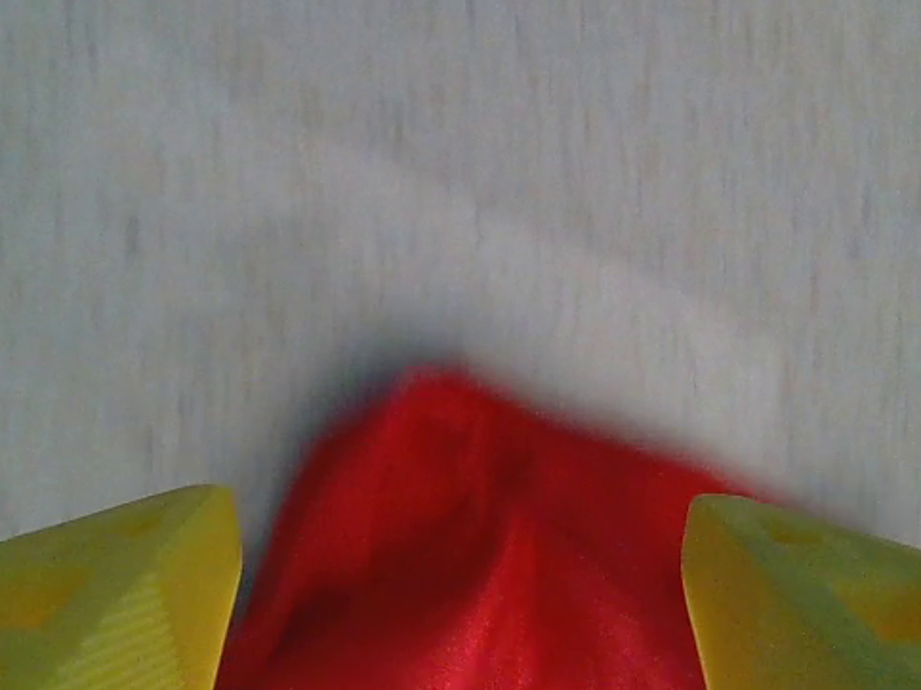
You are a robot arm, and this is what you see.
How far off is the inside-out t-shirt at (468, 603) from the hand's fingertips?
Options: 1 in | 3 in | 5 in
5 in
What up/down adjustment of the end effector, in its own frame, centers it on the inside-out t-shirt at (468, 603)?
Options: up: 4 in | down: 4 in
down: 4 in
